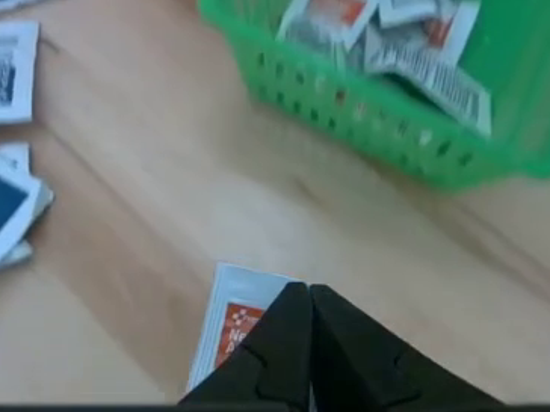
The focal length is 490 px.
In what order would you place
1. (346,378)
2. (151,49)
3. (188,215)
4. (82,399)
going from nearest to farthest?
(346,378) → (82,399) → (188,215) → (151,49)

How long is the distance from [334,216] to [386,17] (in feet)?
0.258

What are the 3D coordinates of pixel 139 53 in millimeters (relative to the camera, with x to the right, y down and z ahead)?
(-55, -62, 199)

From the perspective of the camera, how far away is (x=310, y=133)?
19.3cm

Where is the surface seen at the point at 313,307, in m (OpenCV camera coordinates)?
(0.007, 0.019, 0.092)

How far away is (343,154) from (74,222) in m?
0.103

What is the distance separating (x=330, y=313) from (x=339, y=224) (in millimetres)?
94

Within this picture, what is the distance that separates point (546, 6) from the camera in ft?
0.681

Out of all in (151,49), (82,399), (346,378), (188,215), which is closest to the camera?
(346,378)

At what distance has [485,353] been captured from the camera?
17.0cm

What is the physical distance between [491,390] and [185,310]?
0.352 feet

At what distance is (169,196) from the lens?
7.11 inches

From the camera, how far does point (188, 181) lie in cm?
18.3

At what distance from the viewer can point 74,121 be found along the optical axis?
0.616 feet

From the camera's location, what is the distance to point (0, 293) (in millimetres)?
166

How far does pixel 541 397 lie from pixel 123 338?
0.143m

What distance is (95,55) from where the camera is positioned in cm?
19.8

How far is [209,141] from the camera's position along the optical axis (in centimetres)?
18.9

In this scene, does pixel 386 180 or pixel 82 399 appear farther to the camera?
pixel 386 180

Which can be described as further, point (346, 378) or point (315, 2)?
point (315, 2)

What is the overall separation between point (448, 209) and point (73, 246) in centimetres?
13.8

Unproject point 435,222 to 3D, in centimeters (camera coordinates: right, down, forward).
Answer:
(6.0, 0.6, 18.4)
